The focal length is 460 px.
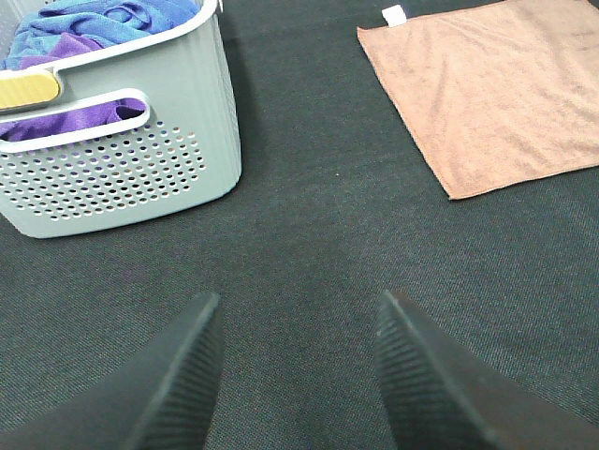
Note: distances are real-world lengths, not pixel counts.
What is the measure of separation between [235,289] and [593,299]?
0.29 m

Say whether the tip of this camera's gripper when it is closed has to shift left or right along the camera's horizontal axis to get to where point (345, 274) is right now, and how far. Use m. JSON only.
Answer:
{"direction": "right", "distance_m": 0.042}

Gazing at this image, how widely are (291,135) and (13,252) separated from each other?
11.85 inches

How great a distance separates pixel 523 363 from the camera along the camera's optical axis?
34.8 cm

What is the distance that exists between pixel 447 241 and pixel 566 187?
13.7 cm

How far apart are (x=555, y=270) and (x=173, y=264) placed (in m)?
0.33

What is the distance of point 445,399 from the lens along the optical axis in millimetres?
75

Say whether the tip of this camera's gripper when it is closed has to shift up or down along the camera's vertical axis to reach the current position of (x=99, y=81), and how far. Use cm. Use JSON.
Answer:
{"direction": "up", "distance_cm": 11.7}

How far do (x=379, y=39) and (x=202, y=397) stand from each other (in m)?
0.61

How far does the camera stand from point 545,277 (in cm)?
39.2

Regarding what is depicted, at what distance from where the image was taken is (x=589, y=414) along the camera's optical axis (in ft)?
1.06

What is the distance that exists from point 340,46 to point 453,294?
385 mm

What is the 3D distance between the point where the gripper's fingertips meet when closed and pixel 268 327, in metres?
0.27

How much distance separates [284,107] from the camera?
0.56m

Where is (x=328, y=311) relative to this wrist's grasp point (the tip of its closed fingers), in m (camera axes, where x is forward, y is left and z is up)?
(0.262, -0.025, -0.057)

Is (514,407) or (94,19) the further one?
(94,19)

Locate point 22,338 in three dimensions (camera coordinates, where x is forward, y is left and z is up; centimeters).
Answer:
(38.5, 22.7, -11.1)

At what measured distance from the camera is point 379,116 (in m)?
0.54

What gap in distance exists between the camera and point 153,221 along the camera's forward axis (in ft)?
1.49

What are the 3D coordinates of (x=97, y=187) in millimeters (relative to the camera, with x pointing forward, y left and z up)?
(400, 172, 14)

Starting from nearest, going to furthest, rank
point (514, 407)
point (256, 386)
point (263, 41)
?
point (514, 407) → point (256, 386) → point (263, 41)

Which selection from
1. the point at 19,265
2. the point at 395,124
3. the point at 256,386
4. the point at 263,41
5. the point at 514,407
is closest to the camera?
the point at 514,407

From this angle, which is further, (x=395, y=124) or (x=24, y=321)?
(x=395, y=124)

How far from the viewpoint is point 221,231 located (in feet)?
1.45

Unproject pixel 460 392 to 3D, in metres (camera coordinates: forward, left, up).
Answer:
(0.074, -0.026, -0.030)

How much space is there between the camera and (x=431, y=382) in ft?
0.27

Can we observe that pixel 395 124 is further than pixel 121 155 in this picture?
Yes
